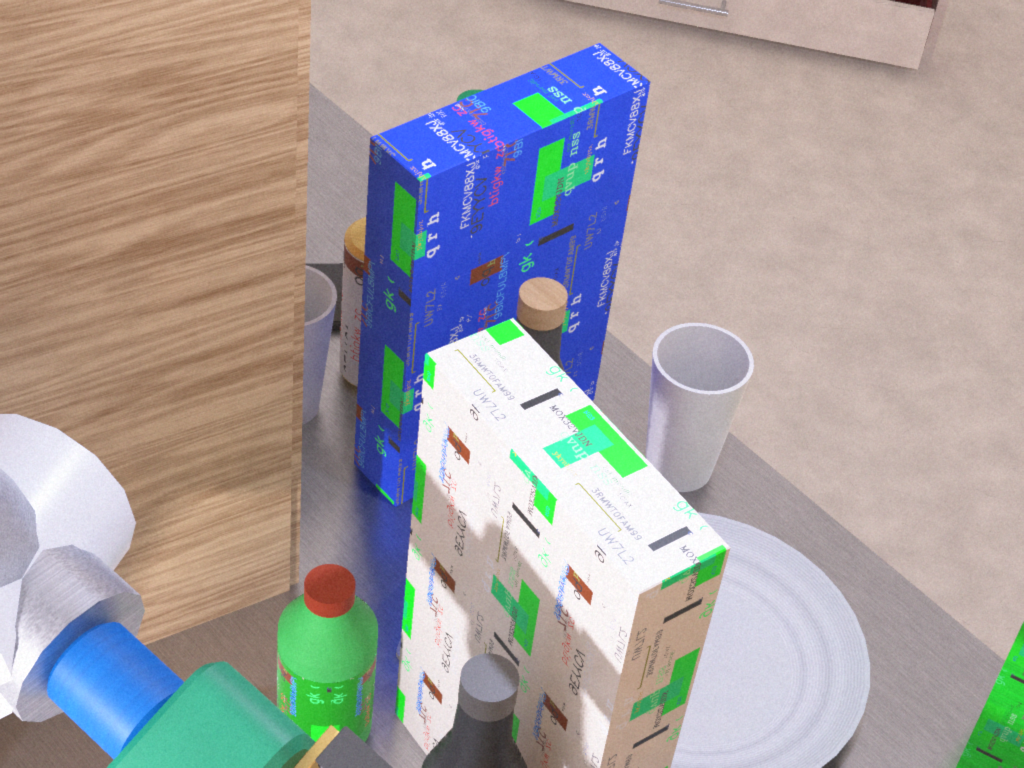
1. farther from camera: pixel [551, 425] than the cup at [689, 413]?
no
2. farther from camera: the box at [491, 232] than pixel [593, 357]?
no
3. farther from camera: the bottle at [327, 655] than pixel [718, 209]?
no
4. farther from camera: pixel [67, 42] than pixel [373, 384]?
no
5. How far would I have to move to get from the bottle at [327, 655] to the cup at [689, 413] in a straight line? No need to be exact.
roughly 1 foot
6. distance from camera to pixel [655, 410]? No need to be exact.
roughly 4 feet
7. What's the camera depth reading for pixel [594, 172]? No need to be exact.
roughly 4 feet
